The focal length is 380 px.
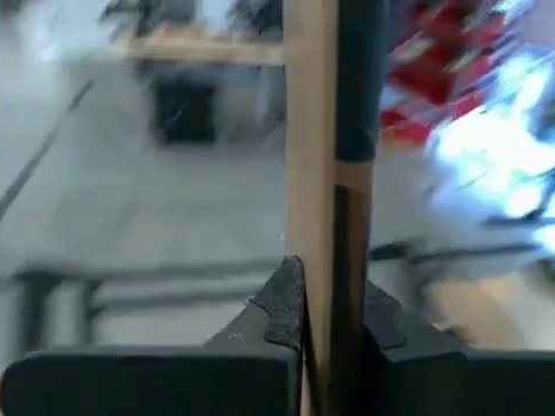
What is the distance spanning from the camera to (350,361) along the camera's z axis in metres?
0.061

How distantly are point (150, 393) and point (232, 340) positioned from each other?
0.025 meters

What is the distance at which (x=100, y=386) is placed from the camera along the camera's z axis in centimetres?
3.6

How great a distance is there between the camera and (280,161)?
270.6 centimetres

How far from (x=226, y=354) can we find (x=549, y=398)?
3.1 cm

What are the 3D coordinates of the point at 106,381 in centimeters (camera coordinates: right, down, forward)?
(-1.7, 1.7, 3.6)

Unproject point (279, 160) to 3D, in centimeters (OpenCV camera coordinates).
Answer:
(1.0, -34.7, 272.2)

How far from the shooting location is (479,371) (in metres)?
0.034

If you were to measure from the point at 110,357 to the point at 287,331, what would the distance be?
0.034 metres

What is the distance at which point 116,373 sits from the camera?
1.40 inches

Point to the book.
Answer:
(313,138)

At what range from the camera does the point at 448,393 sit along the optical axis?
0.117 ft

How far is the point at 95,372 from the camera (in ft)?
0.117

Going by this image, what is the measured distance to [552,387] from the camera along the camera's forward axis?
3.5cm

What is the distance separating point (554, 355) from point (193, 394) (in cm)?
3.4
